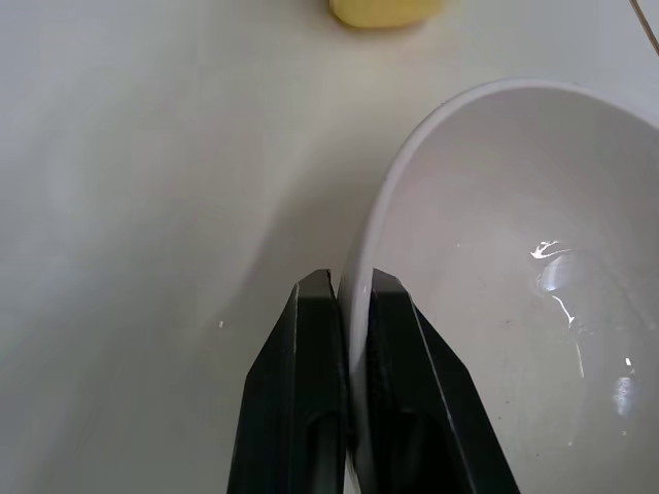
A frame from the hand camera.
1. i need the depth for the point at (501, 418)
(Unit: inches) Just the number.
4.8
2. Please give distance of the point at (501, 418) from the point at (213, 319). (Unit: inches) Just the number.
3.8
3. I want to know how far the point at (425, 333) is from the camera. (Unit: inches) Just the number.
2.6
4. For this image, determine the depth of the point at (455, 279). (Unit: inches) Just the number.
5.2
5. Give the 3D distance separating the point at (365, 437) and the point at (455, 279). (Unit: inches) Just the number.
3.1
